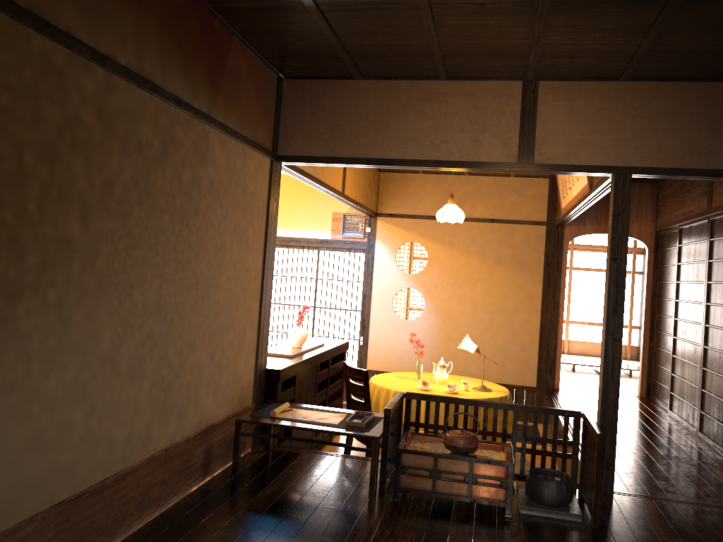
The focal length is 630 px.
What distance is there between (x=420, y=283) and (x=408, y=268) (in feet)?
13.6

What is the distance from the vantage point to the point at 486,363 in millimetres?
7859

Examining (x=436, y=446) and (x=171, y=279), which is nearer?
(x=171, y=279)

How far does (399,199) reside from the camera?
8174mm

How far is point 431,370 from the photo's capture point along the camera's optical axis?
7.99m

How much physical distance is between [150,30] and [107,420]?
5.62ft

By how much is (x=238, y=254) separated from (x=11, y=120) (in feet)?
6.39

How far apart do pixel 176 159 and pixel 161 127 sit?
205 millimetres

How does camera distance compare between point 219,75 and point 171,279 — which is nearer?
point 171,279

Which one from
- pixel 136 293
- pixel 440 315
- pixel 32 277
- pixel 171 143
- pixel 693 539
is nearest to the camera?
pixel 32 277

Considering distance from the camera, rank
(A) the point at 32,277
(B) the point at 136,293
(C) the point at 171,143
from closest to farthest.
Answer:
(A) the point at 32,277 → (B) the point at 136,293 → (C) the point at 171,143

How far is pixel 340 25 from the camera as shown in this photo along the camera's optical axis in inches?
134

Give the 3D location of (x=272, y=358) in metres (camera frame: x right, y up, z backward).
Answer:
(-0.71, -0.84, -4.99)

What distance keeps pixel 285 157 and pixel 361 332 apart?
419 cm

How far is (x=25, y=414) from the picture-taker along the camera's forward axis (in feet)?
7.15

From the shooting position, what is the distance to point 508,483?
337cm

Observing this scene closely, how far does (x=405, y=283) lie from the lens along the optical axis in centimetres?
811

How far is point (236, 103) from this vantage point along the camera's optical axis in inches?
147

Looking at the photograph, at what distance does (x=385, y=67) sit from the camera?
160 inches

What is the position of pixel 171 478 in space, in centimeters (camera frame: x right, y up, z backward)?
(-97, -116, -322)

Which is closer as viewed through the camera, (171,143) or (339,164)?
(171,143)

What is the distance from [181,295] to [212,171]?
2.38 ft

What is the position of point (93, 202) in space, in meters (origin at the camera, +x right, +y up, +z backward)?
(-1.06, 0.20, -2.47)
